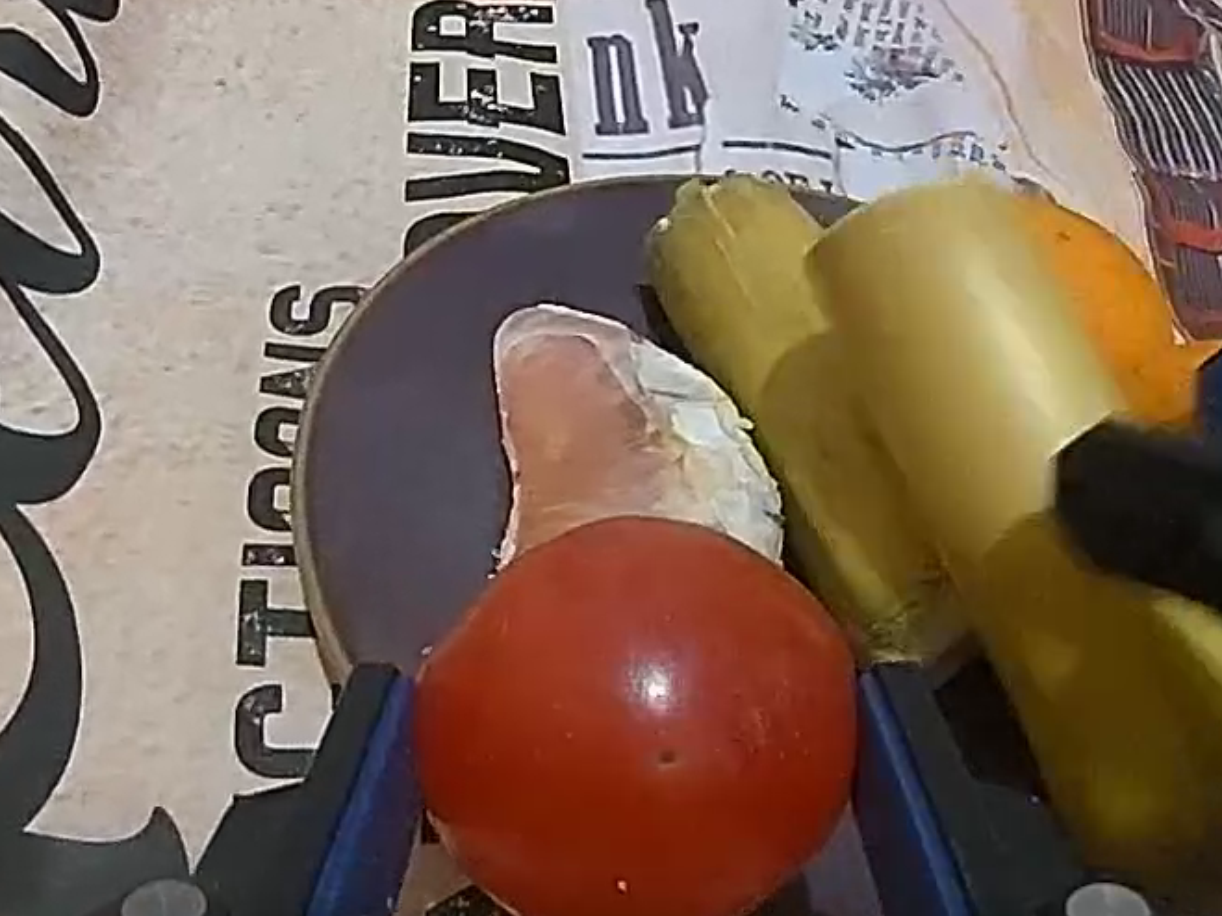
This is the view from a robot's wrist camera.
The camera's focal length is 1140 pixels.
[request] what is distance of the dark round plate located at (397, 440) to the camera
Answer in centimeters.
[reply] 19 cm
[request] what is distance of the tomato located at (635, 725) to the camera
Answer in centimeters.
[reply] 10 cm
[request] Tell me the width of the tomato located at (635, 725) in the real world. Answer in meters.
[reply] 0.04 m
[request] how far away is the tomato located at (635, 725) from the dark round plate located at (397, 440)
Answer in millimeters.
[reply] 99 mm
